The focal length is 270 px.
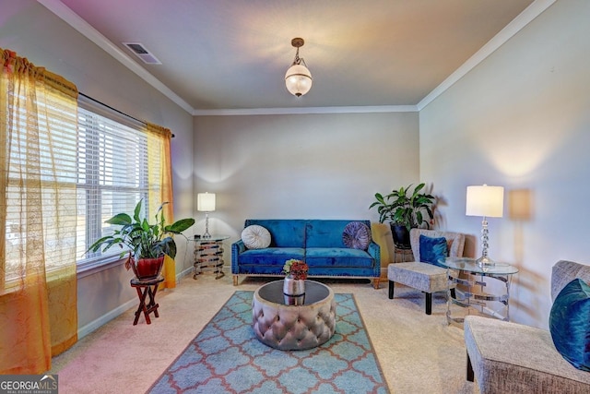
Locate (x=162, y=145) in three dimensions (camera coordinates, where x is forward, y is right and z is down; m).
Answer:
(3.76, -1.85, -0.72)

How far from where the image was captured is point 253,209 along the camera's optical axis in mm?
4863

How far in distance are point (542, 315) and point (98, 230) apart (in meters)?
4.21

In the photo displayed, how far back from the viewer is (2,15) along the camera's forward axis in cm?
189

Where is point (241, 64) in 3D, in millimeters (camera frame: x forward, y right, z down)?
(3203, -643, -1582)

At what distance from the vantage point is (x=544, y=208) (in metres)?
2.29

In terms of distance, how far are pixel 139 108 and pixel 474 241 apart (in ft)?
14.6

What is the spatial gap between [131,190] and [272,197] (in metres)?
2.23

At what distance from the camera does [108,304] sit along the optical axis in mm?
2852

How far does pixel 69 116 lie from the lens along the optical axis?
2322 mm

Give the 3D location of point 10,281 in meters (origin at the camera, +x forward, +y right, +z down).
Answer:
(1.83, -1.94, 0.58)

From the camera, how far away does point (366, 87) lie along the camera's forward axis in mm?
3891

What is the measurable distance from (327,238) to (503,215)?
242 centimetres

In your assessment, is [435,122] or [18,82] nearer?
[18,82]

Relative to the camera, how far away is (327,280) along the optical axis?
427 cm

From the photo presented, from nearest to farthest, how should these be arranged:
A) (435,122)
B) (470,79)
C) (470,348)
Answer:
(470,348)
(470,79)
(435,122)

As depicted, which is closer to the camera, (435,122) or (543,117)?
(543,117)

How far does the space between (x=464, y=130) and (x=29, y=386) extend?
4.76 meters

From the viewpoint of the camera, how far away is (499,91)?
2801 mm

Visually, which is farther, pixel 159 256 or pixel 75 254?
pixel 159 256

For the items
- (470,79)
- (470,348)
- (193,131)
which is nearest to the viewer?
(470,348)

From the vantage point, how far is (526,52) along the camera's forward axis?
2.44m

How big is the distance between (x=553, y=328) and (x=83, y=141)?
3881 mm
